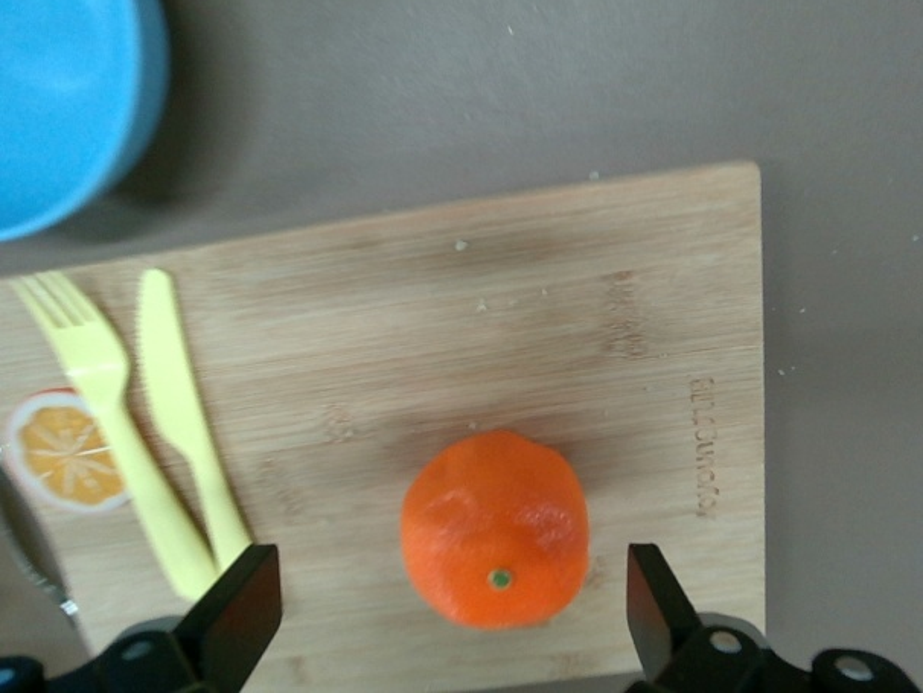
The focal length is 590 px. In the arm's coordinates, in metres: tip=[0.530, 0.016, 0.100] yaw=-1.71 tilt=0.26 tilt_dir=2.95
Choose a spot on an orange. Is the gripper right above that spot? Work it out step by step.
Orange: at (494, 529)
Where the gripper would land: (466, 442)
Error right in the image ≈ 0.010 m
Error up in the image ≈ -0.017 m
Image right, in the arm's axes = (cos(yaw), sin(yaw)) = (cos(-1.71), sin(-1.71)) = (-0.139, -0.990)
Image up, in the arm's axes = (-sin(yaw), cos(yaw)) = (0.990, -0.139)
Move = error right × image right + error up × image up = 0.010 × (-0.139, -0.990) + (-0.017) × (0.990, -0.139) = (-0.018, -0.008) m
Target = tip + move = (0.530, 0.016) + (-0.018, -0.008) = (0.512, 0.008) m
Distance to move = √((-0.018)² + (-0.008)²) = 0.01970 m
Lined up (within 0.02 m)? 0.01970 < 0.02, so yes
